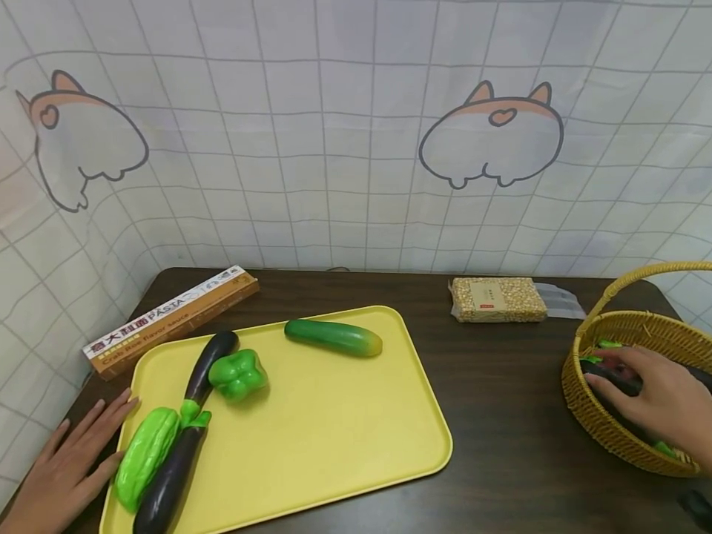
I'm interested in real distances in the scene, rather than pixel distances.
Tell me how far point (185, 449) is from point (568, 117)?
2.340ft

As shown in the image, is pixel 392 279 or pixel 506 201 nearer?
pixel 506 201

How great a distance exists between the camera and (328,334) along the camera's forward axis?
0.617m

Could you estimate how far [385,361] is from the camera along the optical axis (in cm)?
58.7

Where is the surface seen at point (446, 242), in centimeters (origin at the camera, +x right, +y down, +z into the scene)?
(17.6, -5.2, 70.2)

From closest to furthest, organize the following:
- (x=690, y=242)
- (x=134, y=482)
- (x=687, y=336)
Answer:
(x=134, y=482) → (x=687, y=336) → (x=690, y=242)

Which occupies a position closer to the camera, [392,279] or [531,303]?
[531,303]

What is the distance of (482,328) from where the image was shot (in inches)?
25.99

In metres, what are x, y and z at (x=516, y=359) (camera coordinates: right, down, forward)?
(0.271, 0.174, 0.607)

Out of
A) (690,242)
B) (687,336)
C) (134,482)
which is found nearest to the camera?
(134,482)

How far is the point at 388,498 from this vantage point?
458 millimetres

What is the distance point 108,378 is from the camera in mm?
593

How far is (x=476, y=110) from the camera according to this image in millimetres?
496

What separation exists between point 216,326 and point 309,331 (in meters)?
0.169

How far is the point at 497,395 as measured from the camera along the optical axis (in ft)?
1.781

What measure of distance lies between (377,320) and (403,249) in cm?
18.1

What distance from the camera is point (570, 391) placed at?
0.530 meters

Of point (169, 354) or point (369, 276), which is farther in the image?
point (369, 276)

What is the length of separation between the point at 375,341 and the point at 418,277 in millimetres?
225

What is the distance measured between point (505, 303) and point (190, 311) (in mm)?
552

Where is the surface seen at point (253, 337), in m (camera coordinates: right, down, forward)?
(-0.173, 0.133, 0.639)

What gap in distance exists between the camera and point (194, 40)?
45.6 cm

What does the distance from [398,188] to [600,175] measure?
0.317 meters
